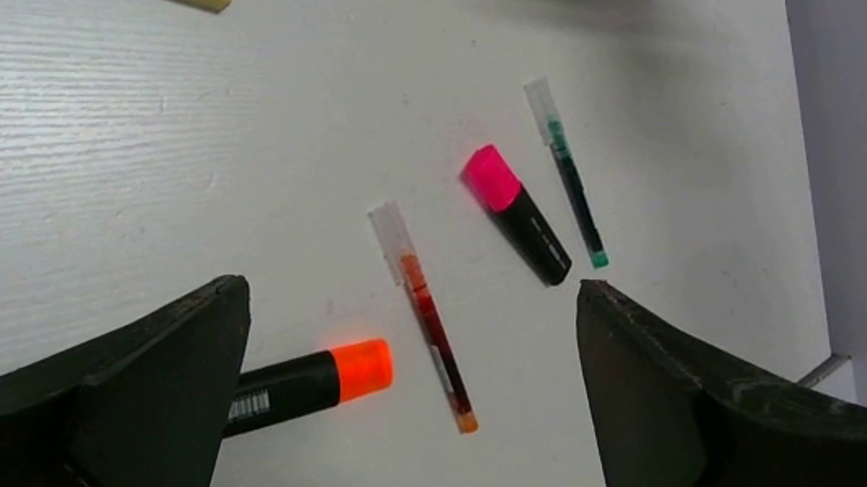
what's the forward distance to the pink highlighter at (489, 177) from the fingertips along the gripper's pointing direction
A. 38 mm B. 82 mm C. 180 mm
C

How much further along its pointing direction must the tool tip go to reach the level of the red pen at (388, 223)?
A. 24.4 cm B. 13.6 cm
B

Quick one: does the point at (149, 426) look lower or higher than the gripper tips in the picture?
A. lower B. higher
A

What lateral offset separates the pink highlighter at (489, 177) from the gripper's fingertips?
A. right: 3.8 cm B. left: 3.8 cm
A

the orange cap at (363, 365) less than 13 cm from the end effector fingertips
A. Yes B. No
B

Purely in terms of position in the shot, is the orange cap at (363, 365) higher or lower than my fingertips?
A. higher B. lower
B

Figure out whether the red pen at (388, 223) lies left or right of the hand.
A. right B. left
B

